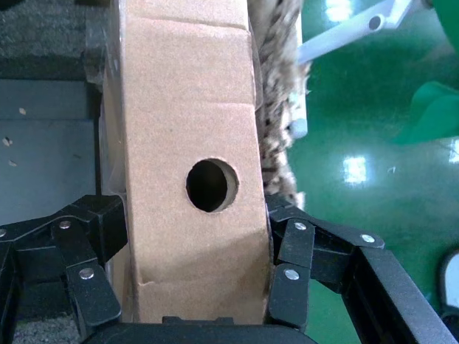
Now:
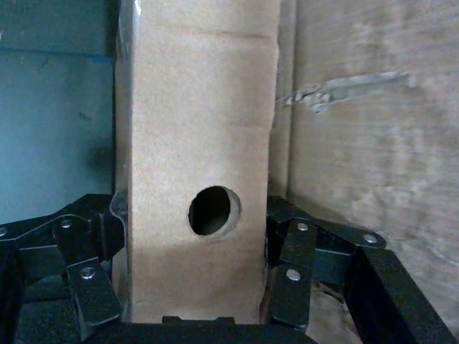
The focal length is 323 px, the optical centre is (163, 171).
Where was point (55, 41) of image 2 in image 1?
[57, 112]
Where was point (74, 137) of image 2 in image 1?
[70, 170]
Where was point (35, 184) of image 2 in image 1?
[46, 201]
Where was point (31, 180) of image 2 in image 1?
[43, 198]
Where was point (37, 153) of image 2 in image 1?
[46, 181]
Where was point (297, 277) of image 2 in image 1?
on the gripper
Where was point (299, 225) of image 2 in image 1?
on the gripper
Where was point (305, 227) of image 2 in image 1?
on the gripper
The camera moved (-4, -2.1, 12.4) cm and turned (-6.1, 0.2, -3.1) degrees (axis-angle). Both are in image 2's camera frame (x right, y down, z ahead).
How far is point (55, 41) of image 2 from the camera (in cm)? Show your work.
Match in image 1: (57, 112)
Lens distortion: small
Corrected for the turn = (57, 112) rotated by (6.1, -0.2, 3.1) degrees = (57, 70)
Parallax in y = 70 - 41 = 29 px
Pixels from centre = 70 - 171 = -101 px
Depth = (focal length * move down - pixels from centre * move ahead) / parallax = (323 * (-2.1) - (-101) * 12.4) / 29 = (-678.3 - (-1252.4)) / 29 = 574.1 / 29 = 19.8 cm
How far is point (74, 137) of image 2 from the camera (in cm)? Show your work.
Match in image 1: (70, 170)
Lens distortion: small
Corrected for the turn = (70, 170) rotated by (6.1, -0.2, 3.1) degrees = (69, 130)
Parallax in y = 130 - 137 = -7 px, too small to triangulate
Depth: about 22.3 cm
